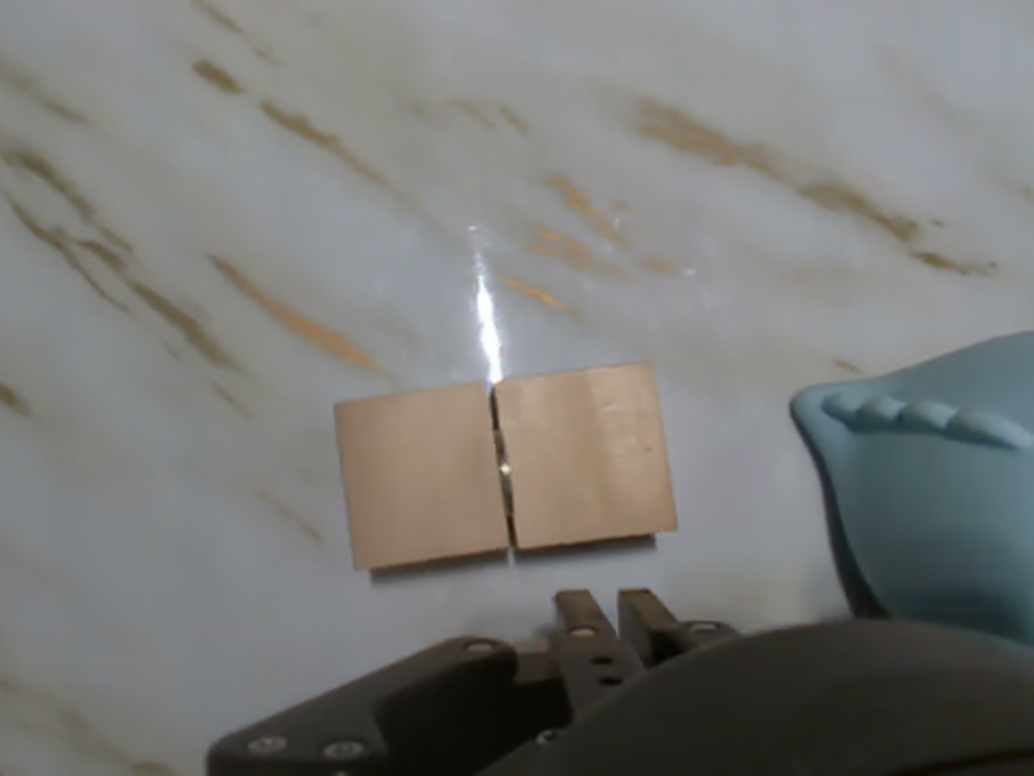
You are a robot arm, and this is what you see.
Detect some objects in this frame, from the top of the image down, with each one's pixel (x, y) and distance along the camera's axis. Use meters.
1. wooden block: [587, 453]; 0.284 m
2. wooden block: [421, 470]; 0.285 m

